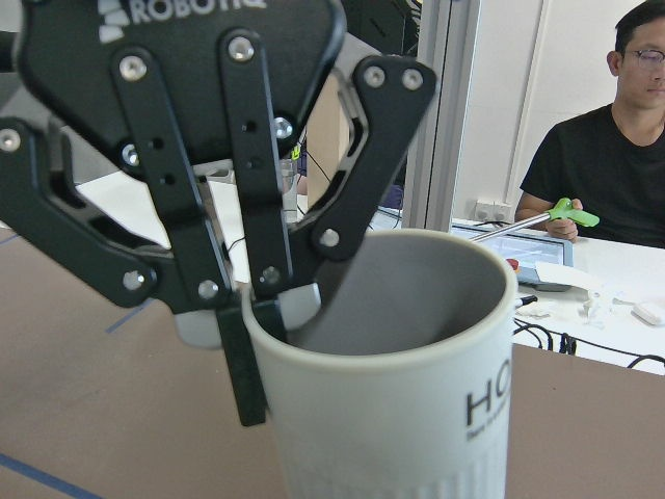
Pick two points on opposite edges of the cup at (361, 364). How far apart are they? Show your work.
Actual size ~ 7.3 cm
Edge pixels: (259, 364), (511, 364)
Size in the image = 511 - 259 = 252 px
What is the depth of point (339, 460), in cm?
13.3
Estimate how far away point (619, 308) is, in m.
0.94
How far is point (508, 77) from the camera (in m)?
2.23
